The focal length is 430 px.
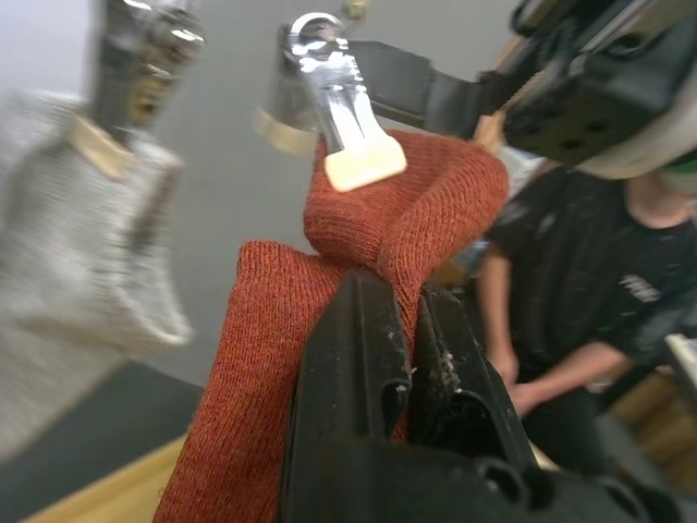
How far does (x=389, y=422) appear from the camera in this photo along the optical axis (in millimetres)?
65

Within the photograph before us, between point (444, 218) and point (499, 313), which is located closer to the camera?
point (444, 218)

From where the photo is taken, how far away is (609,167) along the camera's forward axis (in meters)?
0.122

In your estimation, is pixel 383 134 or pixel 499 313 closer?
pixel 383 134

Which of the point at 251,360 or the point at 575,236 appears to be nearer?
the point at 251,360

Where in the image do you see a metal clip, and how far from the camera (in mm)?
[340, 109], 119 mm

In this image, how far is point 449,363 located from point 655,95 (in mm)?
86

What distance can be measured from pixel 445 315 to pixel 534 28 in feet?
0.344

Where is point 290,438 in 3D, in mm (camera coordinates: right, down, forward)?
(-8, 26, 63)

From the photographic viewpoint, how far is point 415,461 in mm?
52

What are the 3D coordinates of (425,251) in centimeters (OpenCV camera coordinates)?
(1.7, -0.2, 8.9)

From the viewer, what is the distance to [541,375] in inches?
38.22

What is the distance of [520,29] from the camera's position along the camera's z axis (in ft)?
0.442

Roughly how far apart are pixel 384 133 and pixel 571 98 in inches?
1.87

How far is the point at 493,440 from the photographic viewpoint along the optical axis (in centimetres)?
6.1

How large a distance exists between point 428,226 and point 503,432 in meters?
0.045

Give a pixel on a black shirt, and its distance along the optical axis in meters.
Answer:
(566, 295), 0.912 meters

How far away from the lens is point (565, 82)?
10.4 cm

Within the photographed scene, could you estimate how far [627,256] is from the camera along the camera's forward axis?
34.10 inches
